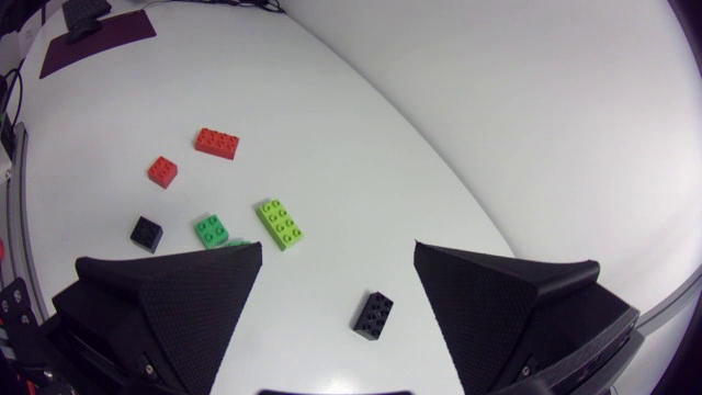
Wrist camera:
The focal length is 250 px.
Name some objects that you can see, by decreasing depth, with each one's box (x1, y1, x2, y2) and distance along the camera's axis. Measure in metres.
1. red toy brick: [195, 127, 239, 159], 0.328 m
2. lime green toy brick: [257, 200, 303, 250], 0.313 m
3. black toy brick: [353, 292, 394, 340], 0.289 m
4. red toy brick: [148, 156, 178, 189], 0.262 m
5. green toy brick: [195, 215, 228, 249], 0.260 m
6. black toy brick: [131, 216, 163, 253], 0.215 m

